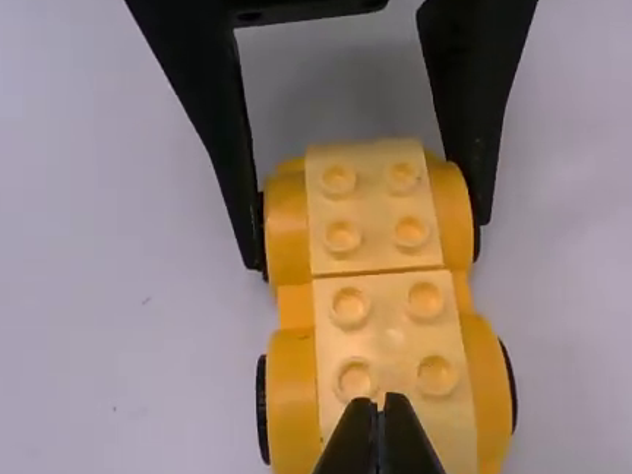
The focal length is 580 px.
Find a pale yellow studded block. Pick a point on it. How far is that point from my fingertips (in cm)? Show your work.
Where the fingertips would meet: pixel (380, 429), depth: about 9.5 cm
Pale yellow studded block: pixel (389, 332), depth: about 12.6 cm
Forward = object depth - fingertip depth = 12.6 - 9.5 = 3.1 cm
Right of the fingertips: about 0.2 cm
Down from the fingertips: about -1.0 cm
Total distance = sqrt(forward^2 + right^2 + down^2) = sqrt(3.1^2 + 0.2^2 + (-1.0)^2) = 3.3 cm
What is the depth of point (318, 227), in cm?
13.9
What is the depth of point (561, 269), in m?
0.177
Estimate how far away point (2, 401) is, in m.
0.155
